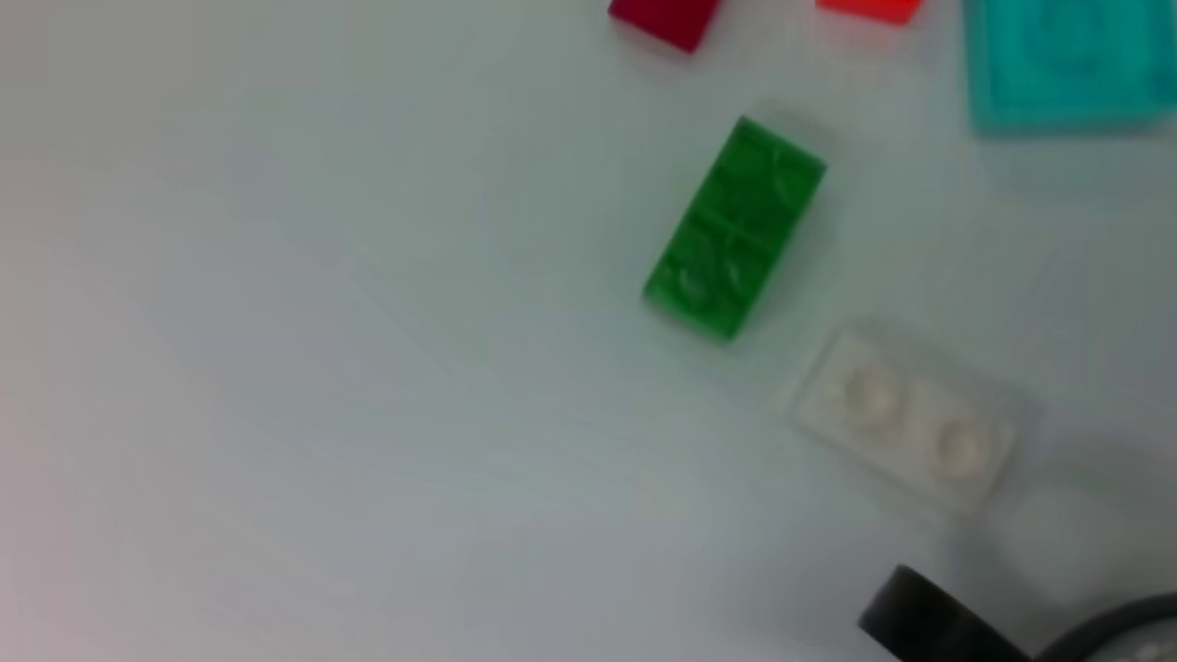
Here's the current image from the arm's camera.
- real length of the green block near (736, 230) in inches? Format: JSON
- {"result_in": 1.3}
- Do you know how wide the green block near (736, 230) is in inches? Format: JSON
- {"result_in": 0.6}
